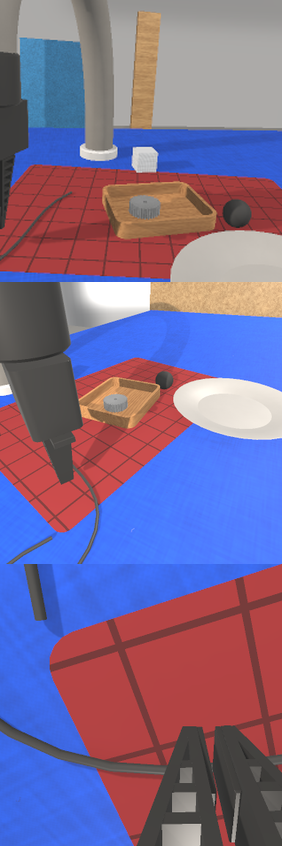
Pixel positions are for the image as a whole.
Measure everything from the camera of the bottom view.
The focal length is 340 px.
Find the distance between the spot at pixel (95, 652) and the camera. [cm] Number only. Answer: 11.8
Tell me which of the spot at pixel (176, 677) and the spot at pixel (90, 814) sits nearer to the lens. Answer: spot at pixel (176, 677)
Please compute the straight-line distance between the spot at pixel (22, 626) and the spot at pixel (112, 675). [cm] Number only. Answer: 3.3
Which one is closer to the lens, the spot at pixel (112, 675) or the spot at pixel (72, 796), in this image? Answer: spot at pixel (112, 675)
